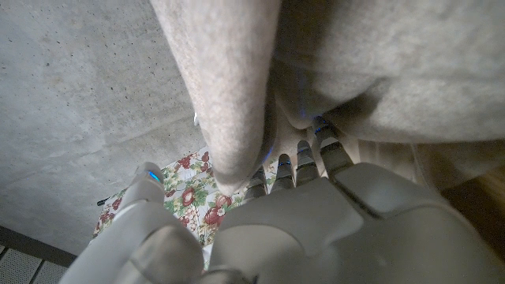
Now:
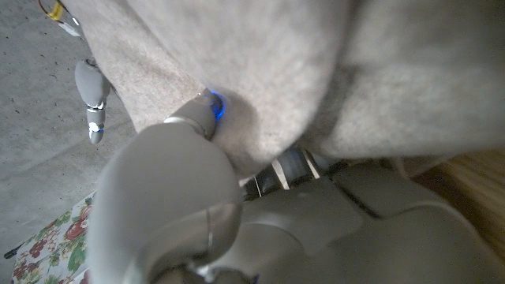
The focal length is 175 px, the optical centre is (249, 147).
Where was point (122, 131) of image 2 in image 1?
[189, 123]
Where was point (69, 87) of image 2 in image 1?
[160, 82]
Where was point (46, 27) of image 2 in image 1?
[156, 37]
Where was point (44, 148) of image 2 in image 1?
[136, 128]
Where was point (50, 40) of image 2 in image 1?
[156, 47]
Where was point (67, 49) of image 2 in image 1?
[165, 53]
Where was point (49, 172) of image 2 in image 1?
[135, 147]
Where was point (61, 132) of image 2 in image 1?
[148, 117]
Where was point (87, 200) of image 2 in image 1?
hidden
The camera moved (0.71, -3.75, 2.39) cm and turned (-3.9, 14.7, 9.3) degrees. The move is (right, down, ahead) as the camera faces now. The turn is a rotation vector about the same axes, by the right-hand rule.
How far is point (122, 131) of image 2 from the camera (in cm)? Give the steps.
Same point in image 1: (189, 123)
Lens distortion: small
With the camera's turn undone = (189, 123) rotated by (3.9, -14.7, -9.3) degrees = (127, 122)
Parallax in y = 122 - 131 = -9 px, too small to triangulate
Depth by eye ~ 76.3 cm
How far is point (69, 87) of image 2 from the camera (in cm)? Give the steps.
Same point in image 1: (160, 82)
Lens distortion: small, but non-square pixels can throw off triangulation
Depth by eye ~ 59.3 cm
